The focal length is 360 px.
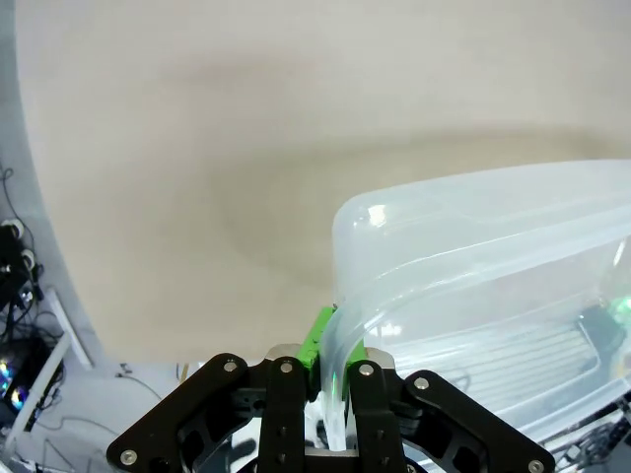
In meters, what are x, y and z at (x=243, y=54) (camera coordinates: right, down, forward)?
(-0.051, -0.131, 0.224)

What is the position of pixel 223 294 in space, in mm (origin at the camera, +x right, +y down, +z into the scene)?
(-83, 48, 315)

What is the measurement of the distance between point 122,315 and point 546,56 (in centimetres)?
46.6

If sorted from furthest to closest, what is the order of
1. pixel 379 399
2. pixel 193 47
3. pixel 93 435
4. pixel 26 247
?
pixel 93 435
pixel 26 247
pixel 193 47
pixel 379 399

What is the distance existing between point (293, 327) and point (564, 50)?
0.367m

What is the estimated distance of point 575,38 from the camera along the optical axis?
22.3cm

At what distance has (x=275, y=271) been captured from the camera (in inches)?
12.12

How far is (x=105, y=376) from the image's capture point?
1.489 metres

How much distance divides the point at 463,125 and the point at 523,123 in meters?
0.061

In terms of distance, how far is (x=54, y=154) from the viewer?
0.239 m

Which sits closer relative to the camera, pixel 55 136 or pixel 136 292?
pixel 55 136

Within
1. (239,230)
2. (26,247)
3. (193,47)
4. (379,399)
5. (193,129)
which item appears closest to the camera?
(379,399)

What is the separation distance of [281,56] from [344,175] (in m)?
0.102

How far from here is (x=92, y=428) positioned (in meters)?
1.700

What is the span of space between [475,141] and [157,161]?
25.6 centimetres

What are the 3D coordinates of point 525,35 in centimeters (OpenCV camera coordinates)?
(17.3, -17.0, 22.4)

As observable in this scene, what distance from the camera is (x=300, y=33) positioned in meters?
0.220

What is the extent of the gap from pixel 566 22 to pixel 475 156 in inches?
6.41

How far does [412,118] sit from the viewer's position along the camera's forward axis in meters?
0.255

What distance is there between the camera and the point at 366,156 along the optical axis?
0.876 ft

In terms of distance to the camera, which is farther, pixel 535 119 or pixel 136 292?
pixel 136 292

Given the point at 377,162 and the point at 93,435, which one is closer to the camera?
the point at 377,162

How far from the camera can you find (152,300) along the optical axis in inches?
12.32
